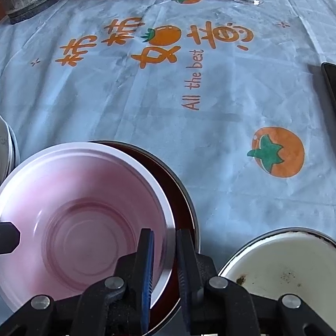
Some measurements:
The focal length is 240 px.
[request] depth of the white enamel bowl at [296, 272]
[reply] ~15.0 centimeters
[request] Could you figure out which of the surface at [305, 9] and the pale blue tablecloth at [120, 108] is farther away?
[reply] The surface at [305, 9]
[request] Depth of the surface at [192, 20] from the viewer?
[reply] ~31.4 centimeters
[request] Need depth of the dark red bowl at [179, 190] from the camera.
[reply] ~13.9 centimeters
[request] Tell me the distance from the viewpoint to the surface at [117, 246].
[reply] ~15.3 centimeters
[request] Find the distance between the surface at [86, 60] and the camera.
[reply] ~29.3 centimeters
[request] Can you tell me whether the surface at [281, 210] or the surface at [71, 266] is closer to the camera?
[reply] The surface at [71, 266]
